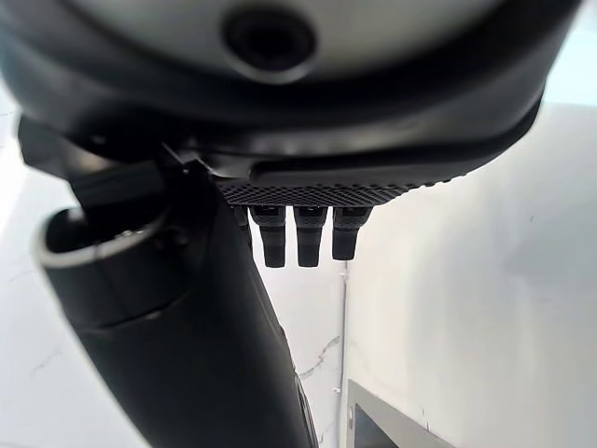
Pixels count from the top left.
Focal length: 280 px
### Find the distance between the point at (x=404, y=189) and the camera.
74 mm

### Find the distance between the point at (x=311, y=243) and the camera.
162 mm

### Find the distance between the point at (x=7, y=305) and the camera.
425 mm

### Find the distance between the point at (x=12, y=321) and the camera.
420 mm

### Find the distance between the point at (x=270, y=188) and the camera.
80 mm

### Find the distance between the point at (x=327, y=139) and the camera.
52 mm

